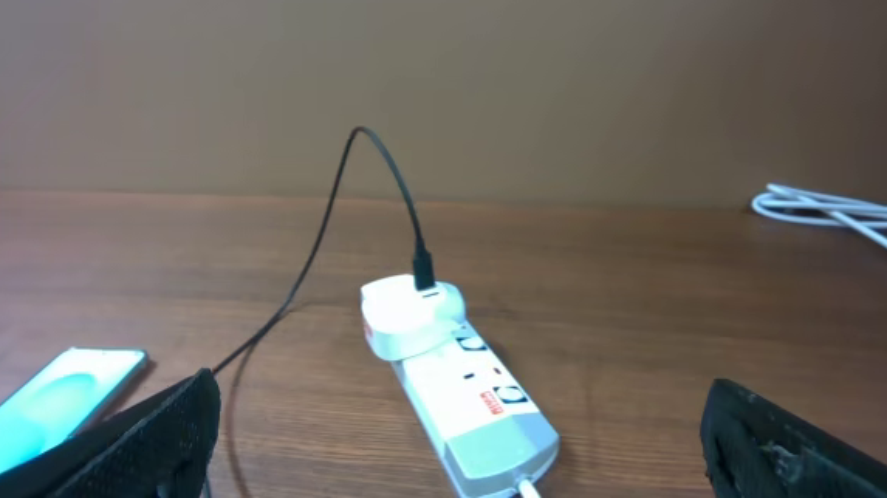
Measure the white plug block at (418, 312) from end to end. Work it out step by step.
Physical size ≈ 7.0 cm
Opposite edges: (365, 326), (464, 301)
Apparent size = √((464 − 365)² + (326 − 301)²) = 102 px
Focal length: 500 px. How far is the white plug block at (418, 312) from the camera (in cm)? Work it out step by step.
Distance from the camera = focal length × physical size / apparent size = 500 × 7.0 / 102 = 34.3 cm
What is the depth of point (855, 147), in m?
0.59
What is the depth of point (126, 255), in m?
0.52
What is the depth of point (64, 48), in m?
0.60
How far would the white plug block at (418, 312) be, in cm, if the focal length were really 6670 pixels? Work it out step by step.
Distance from the camera = focal length × physical size / apparent size = 6670 × 7.0 / 102 = 457.7 cm
